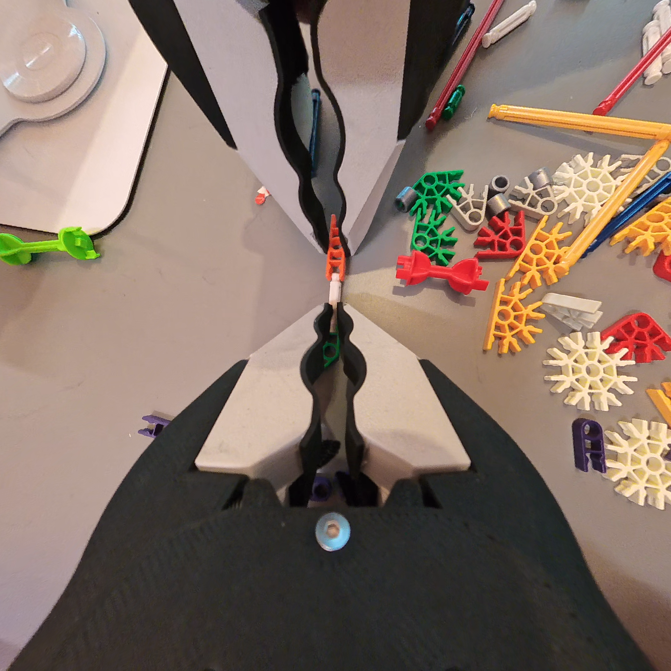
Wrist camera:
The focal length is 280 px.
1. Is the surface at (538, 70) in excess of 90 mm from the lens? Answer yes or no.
yes
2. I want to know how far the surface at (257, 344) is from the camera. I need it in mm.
160 mm
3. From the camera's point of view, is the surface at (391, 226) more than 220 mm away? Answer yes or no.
no
